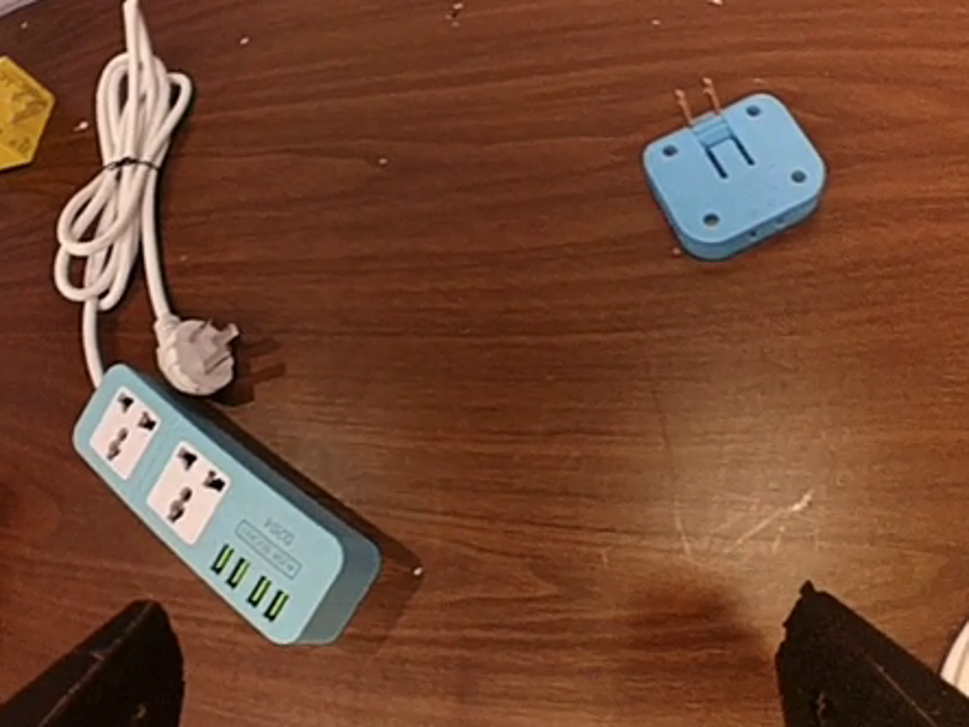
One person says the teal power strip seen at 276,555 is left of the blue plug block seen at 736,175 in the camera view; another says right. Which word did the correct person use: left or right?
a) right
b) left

b)

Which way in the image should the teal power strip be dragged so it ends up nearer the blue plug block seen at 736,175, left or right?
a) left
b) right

b)

